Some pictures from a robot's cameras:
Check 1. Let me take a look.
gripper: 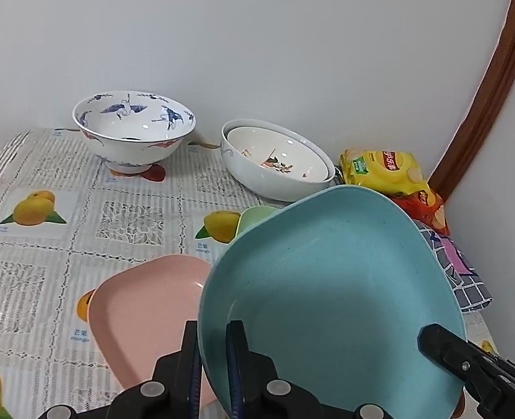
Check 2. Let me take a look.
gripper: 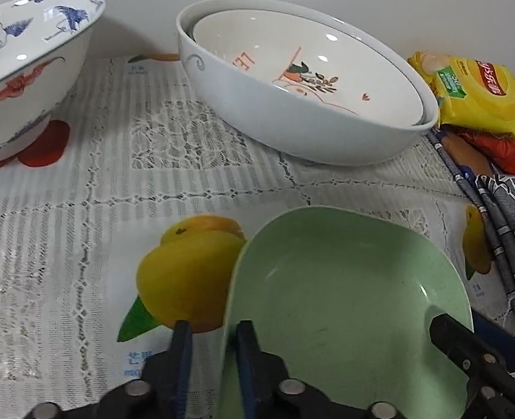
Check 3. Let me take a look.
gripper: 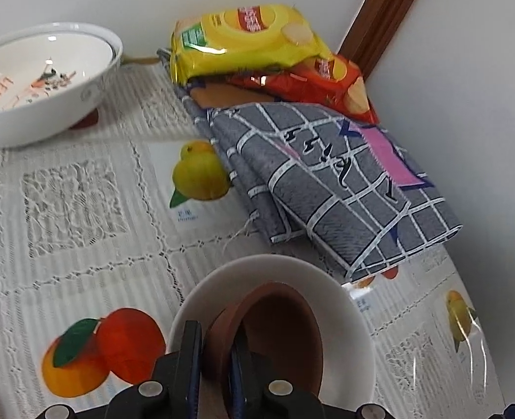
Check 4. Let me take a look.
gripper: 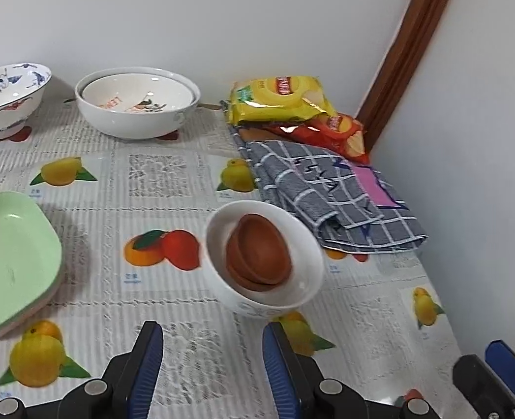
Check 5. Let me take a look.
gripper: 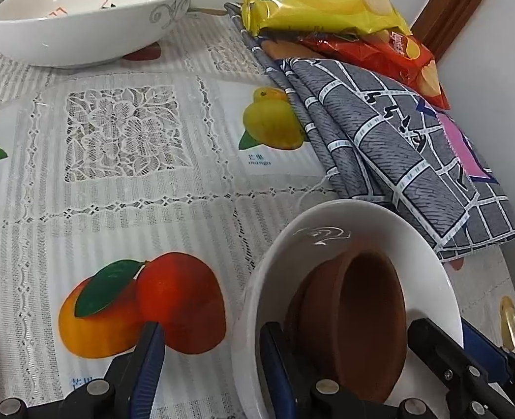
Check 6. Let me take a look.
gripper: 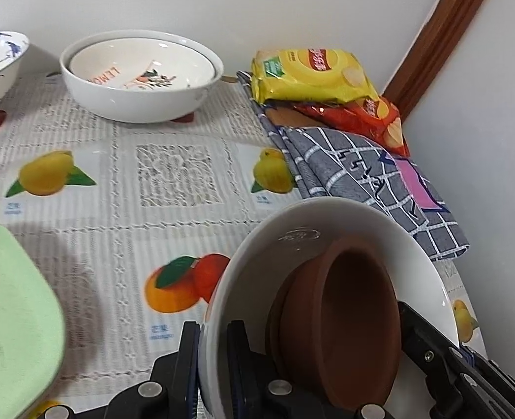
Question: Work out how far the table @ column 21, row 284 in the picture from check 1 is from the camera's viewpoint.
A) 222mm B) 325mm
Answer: A) 222mm

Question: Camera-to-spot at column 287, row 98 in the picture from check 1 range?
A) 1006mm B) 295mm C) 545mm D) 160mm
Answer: C) 545mm

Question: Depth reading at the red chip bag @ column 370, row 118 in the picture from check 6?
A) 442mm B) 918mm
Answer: A) 442mm

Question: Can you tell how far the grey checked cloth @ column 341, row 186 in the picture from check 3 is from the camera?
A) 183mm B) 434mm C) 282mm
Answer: C) 282mm

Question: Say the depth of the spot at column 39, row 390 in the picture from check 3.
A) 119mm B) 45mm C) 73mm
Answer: A) 119mm

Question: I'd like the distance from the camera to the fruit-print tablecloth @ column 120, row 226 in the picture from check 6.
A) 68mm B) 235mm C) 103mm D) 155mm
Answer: B) 235mm

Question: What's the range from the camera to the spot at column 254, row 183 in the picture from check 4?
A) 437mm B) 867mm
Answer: A) 437mm

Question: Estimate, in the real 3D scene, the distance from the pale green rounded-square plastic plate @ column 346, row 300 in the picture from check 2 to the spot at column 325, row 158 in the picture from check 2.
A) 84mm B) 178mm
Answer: A) 84mm

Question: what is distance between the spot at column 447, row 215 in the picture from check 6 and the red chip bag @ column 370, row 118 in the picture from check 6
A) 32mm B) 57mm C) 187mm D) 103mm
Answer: C) 187mm

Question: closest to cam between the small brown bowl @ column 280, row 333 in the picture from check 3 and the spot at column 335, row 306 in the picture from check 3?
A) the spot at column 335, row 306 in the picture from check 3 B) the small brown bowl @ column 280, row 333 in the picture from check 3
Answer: B) the small brown bowl @ column 280, row 333 in the picture from check 3

